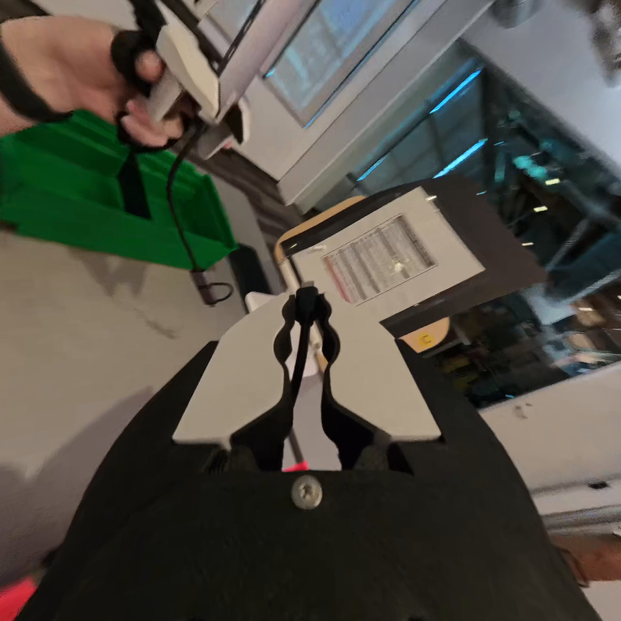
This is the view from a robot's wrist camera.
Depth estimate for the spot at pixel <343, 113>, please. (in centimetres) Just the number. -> 308.5
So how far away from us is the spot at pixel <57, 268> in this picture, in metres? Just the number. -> 0.347
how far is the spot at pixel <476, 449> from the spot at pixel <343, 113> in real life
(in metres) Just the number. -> 3.853
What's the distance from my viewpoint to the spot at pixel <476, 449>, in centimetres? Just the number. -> 6.1
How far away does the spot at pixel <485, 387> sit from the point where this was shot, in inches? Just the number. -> 150.8
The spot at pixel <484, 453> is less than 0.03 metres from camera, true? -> no
